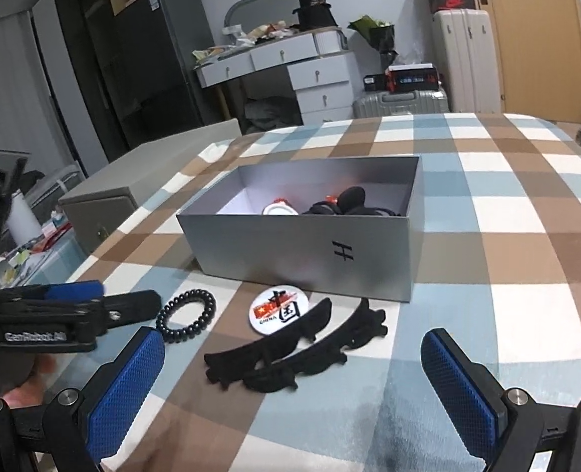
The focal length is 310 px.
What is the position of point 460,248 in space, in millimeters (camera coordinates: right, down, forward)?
(133, 9, 215)

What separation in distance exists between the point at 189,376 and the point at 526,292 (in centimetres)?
23.2

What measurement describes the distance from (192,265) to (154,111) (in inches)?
85.59

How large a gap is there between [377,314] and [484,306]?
0.072 m

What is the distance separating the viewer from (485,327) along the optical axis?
0.499 ft

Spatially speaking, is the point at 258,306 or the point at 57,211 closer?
the point at 258,306

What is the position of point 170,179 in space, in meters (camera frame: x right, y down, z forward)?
(-0.226, -0.106, 0.546)

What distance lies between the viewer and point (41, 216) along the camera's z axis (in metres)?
1.247

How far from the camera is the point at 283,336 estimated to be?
18.1cm

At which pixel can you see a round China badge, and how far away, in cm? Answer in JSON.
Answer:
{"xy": [278, 309], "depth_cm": 20.6}

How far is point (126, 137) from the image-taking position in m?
2.322

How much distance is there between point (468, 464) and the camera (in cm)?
9.3

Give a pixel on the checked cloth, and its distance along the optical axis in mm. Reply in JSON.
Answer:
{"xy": [536, 292], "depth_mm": 156}

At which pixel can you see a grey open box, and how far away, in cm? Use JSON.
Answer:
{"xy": [310, 247], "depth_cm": 19.7}

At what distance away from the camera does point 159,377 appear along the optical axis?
7.24 inches

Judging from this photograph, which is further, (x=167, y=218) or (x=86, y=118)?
(x=86, y=118)

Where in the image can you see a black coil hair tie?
(186, 309)

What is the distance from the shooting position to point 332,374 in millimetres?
160

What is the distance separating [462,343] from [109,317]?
194 millimetres

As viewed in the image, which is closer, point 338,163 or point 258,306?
point 258,306

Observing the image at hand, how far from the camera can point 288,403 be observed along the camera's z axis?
0.151 metres
